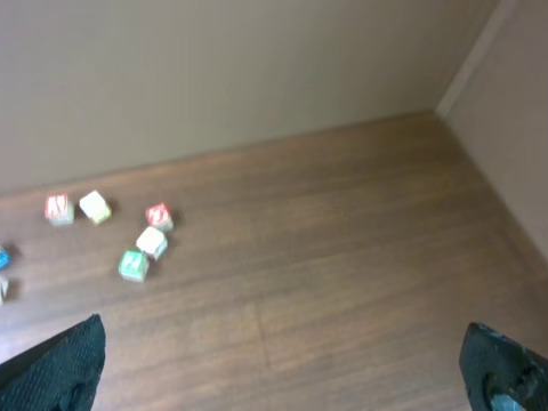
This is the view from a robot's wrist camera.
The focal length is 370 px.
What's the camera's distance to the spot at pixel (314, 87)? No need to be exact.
About 62 cm

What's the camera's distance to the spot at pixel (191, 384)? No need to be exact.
About 48 cm

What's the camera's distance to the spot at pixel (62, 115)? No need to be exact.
About 52 cm

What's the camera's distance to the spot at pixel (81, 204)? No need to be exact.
About 57 cm

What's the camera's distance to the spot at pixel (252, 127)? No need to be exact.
About 66 cm

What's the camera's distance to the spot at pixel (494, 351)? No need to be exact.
About 8 cm

